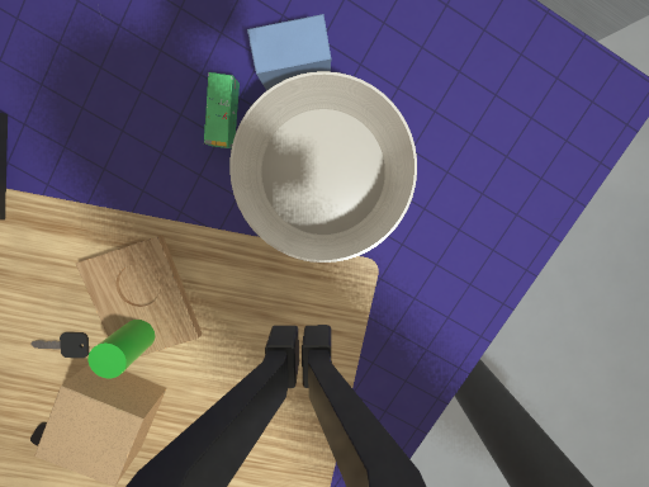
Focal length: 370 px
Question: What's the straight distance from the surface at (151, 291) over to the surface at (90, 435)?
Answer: approximately 4.9 in

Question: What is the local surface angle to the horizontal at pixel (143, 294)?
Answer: approximately 0 deg

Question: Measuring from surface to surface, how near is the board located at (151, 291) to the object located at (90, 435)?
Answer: approximately 0.5 in

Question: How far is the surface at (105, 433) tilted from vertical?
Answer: approximately 90 deg

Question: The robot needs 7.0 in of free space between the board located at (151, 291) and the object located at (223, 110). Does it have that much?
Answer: no

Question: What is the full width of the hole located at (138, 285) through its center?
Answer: approximately 1.5 in

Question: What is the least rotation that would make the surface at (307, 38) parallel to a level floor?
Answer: approximately 0 deg

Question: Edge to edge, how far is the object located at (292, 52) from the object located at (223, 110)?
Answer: approximately 0.9 in

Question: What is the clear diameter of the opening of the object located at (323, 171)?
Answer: approximately 4.5 in

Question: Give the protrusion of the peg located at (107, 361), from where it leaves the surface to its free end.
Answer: approximately 1.9 in

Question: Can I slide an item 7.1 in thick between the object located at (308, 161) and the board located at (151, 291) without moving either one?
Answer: no

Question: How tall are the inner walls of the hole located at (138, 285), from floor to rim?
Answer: approximately 0.2 in

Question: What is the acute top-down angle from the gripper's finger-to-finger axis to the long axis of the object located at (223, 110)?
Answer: approximately 82 deg

